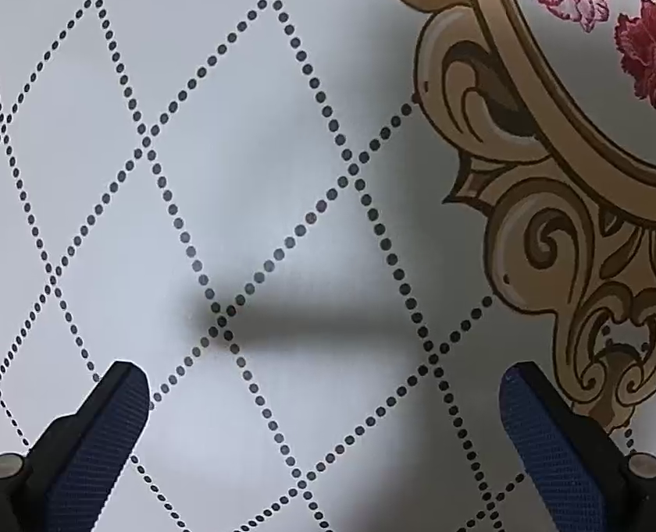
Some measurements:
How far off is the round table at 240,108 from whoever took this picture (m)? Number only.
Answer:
0.138
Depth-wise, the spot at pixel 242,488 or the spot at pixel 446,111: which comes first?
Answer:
spot at pixel 446,111
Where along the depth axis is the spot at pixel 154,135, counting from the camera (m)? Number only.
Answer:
0.142
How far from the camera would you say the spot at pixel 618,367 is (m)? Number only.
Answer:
0.138
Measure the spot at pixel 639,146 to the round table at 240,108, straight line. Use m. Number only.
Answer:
0.129
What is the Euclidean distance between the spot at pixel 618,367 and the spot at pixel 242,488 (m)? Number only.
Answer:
0.137
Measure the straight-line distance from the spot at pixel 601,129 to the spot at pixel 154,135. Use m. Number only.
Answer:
0.143
